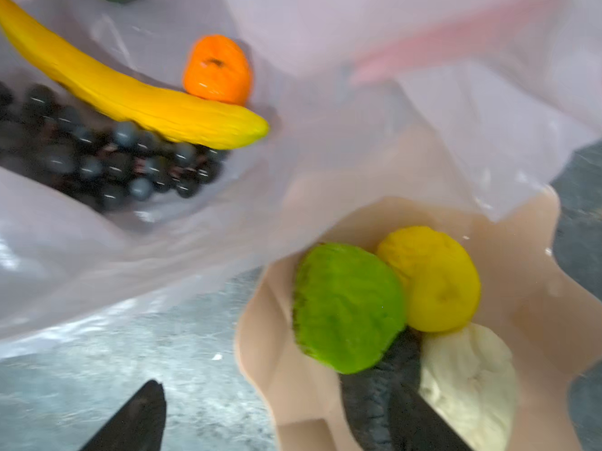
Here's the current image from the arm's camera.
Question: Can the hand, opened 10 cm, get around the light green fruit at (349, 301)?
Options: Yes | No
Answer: Yes

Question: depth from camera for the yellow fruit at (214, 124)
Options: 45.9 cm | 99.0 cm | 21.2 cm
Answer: 21.2 cm

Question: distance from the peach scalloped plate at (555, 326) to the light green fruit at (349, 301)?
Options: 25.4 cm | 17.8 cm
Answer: 17.8 cm

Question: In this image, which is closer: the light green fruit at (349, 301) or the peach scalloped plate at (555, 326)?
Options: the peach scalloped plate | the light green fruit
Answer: the light green fruit

